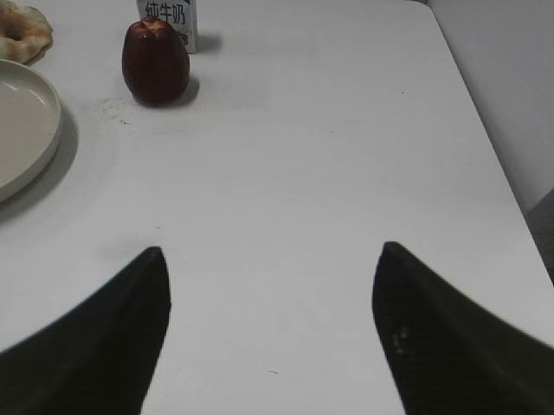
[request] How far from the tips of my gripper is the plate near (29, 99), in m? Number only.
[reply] 0.440
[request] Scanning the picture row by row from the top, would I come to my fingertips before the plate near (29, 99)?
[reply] no
